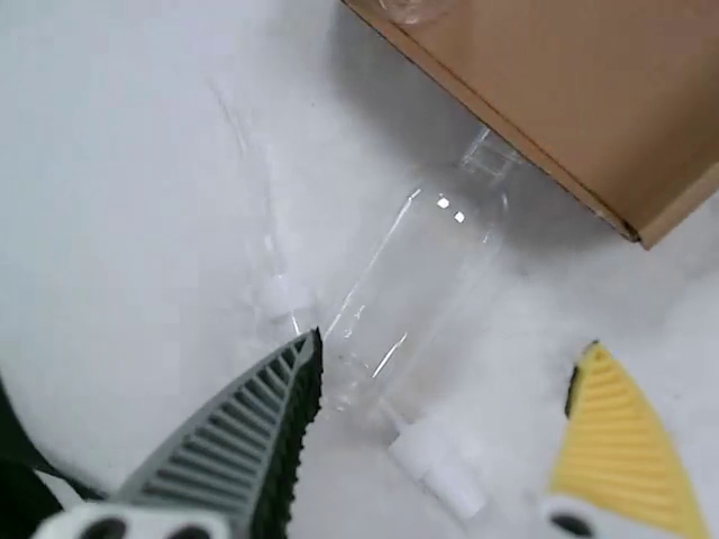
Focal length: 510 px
### distance from camera to the box at column 561, row 89? (in metres)
0.17 m

### What distance is the spot at column 71, row 250 from the camera at? (in metres)
0.30 m

### So how far away from us is the spot at column 361, row 500 in this picture? (in metres)
0.23 m

### what depth is the table at column 112, row 135 at
(in metres)
0.27 m

### Is it more than 0.09 m from the camera to the spot at column 375, row 248?
yep

### How far apart, point to point, are the table at column 112, row 135 and the spot at column 71, row 250? (in metres)
0.07 m

### Is the spot at column 576, row 124 more distant from the camera than 0.14 m?
yep

